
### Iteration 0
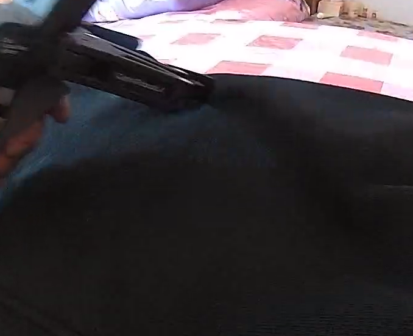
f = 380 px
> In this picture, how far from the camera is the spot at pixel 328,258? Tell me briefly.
Its depth is about 128 millimeters.
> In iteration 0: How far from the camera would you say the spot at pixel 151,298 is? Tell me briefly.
Approximately 130 millimeters.

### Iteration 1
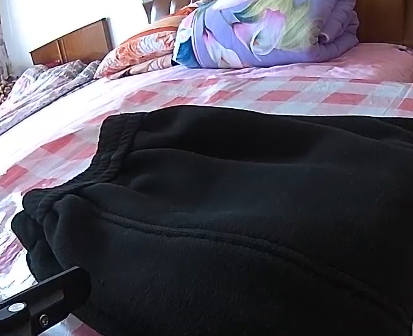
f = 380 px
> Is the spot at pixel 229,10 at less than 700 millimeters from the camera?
No.
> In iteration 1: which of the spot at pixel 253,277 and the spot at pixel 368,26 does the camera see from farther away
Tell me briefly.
That would be the spot at pixel 368,26.
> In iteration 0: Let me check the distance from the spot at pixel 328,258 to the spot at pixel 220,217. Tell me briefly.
Straight line: 46 millimeters.
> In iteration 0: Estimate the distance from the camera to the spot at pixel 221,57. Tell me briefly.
413 millimeters.
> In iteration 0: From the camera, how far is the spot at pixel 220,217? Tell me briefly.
152 millimeters from the camera.
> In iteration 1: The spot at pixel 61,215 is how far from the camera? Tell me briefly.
About 247 millimeters.
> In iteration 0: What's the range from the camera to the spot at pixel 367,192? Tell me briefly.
That's 147 millimeters.
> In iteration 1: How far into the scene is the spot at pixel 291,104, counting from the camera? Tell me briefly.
I'd say 550 millimeters.
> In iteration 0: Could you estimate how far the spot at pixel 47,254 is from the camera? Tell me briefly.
Looks like 163 millimeters.
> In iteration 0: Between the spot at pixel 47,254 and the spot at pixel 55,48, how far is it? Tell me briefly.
It comes to 102 millimeters.
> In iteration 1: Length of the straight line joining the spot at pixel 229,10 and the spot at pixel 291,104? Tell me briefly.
About 1035 millimeters apart.
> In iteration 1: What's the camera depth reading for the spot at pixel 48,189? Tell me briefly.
Close to 290 millimeters.
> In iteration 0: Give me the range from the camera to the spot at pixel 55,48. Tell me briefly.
Around 183 millimeters.
